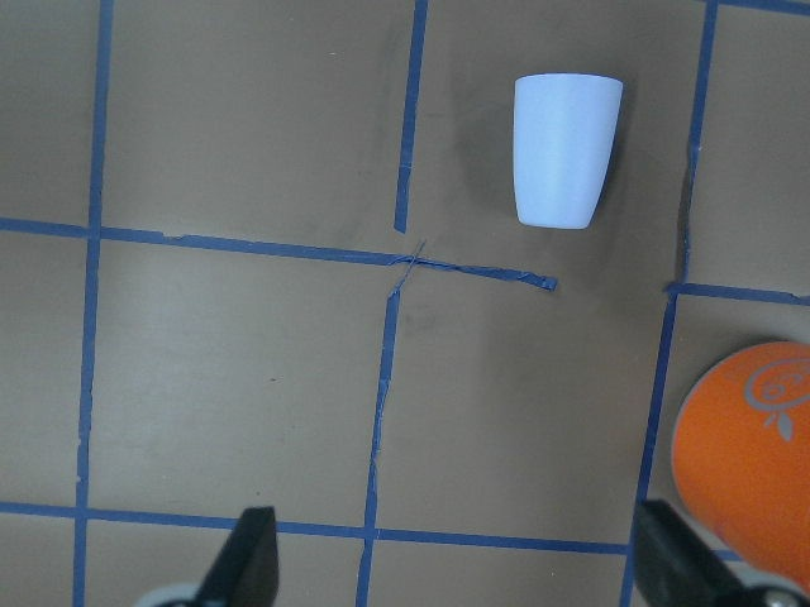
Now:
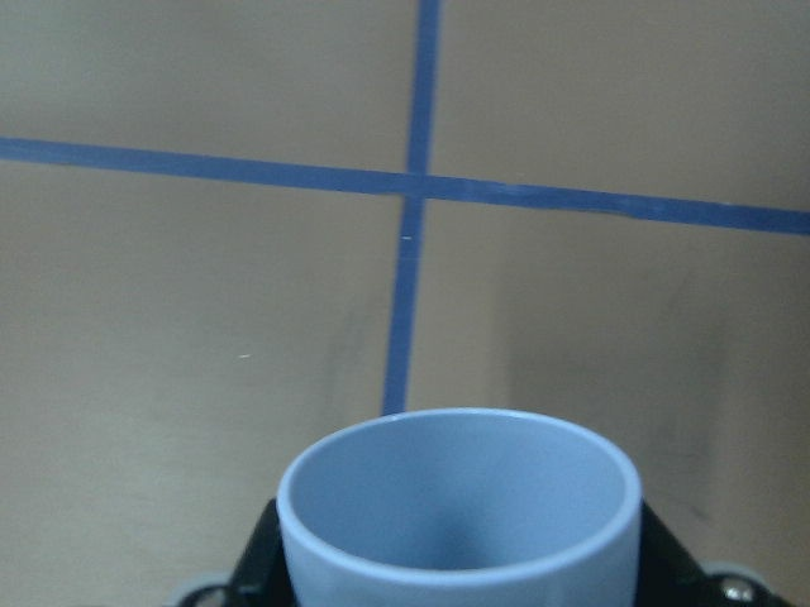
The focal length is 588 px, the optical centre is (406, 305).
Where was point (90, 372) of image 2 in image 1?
[249, 63]
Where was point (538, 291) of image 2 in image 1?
[489, 19]
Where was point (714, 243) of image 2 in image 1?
out of view
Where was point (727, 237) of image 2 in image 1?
out of view
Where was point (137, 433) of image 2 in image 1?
[276, 96]
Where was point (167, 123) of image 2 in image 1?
out of view
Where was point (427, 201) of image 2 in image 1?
out of view
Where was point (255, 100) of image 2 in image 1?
out of view
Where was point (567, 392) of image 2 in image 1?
[504, 74]
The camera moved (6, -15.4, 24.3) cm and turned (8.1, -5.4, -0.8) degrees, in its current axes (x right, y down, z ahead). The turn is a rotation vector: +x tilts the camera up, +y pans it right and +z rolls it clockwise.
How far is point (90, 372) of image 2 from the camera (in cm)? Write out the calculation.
In image 1: (249, 63)
Lens distortion: small
Without the rotation = (249, 63) rotated by (-8.1, 5.4, 0.8) degrees = (315, 158)
Parallax in x = 315 - 90 = 225 px
Pixels from centre = 315 - 406 = -91 px
Depth = (focal length * move right - pixels from centre * move ahead) / parallax = (588 * 6 - (-91) * 24.3) / 225 = (3528 - (-2211.3)) / 225 = 5739.3 / 225 = 25.5 cm
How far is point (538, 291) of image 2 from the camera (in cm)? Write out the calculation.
In image 1: (489, 19)
Lens distortion: small
Without the rotation = (489, 19) rotated by (-8.1, 5.4, 0.8) degrees = (544, 113)
Parallax in y = 113 - 291 = -178 px
Pixels from centre = 113 - 305 = -192 px
Depth = (focal length * move down - pixels from centre * move ahead) / parallax = (588 * (-15.4) - (-192) * 24.3) / (-178) = (-9055.2 - (-4665.6)) / (-178) = -4389.6 / (-178) = 24.7 cm
